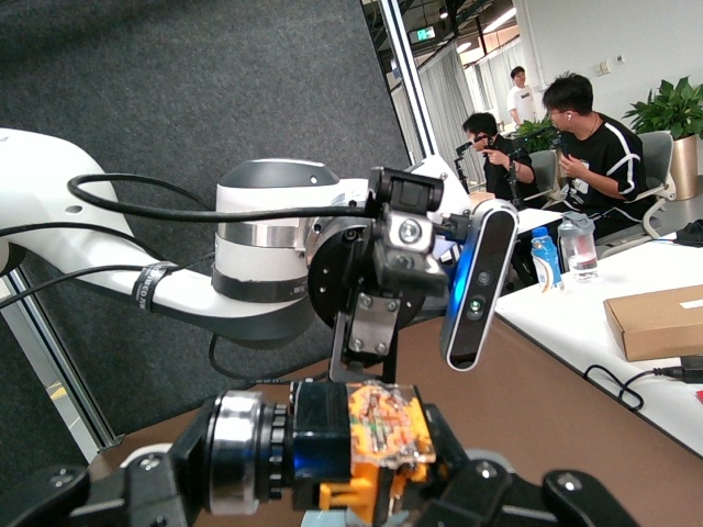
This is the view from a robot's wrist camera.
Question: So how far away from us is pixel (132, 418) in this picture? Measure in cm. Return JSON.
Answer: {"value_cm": 128.5}

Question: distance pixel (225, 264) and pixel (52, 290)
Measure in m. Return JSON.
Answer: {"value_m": 1.155}

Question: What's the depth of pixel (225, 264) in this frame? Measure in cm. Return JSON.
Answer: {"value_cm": 33.5}

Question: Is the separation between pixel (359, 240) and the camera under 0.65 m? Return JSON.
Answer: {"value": true}

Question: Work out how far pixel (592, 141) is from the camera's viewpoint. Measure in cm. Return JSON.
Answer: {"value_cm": 239.9}

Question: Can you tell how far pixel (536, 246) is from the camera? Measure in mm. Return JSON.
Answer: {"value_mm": 1241}

